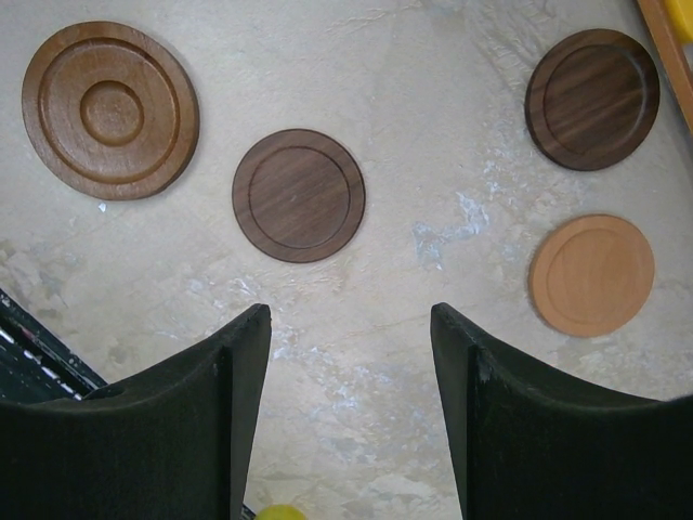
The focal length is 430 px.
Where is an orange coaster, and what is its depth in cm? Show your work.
Location: (592, 268)
Opposite edges: (530, 275), (653, 275)
Span in pixels = 653 − 530 = 123 px
Actual span ≈ 9.2 cm
Depth = focal length × actual span / span in pixels = 430 × 9.2 / 123 = 32.2 cm
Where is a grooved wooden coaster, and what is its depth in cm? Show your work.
Location: (109, 103)
Opposite edges: (110, 23), (110, 198)
Span in pixels = 198 − 23 = 175 px
Actual span ≈ 10.9 cm
Depth = focal length × actual span / span in pixels = 430 × 10.9 / 175 = 26.8 cm
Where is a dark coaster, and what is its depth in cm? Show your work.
Location: (592, 91)
Opposite edges: (560, 164), (625, 34)
Span in pixels = √((625 − 560)² + (164 − 34)²) = 145 px
Actual span ≈ 9.1 cm
Depth = focal length × actual span / span in pixels = 430 × 9.1 / 145 = 27.0 cm
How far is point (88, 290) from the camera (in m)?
0.303
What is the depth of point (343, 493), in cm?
34.0
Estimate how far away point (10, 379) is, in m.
0.309
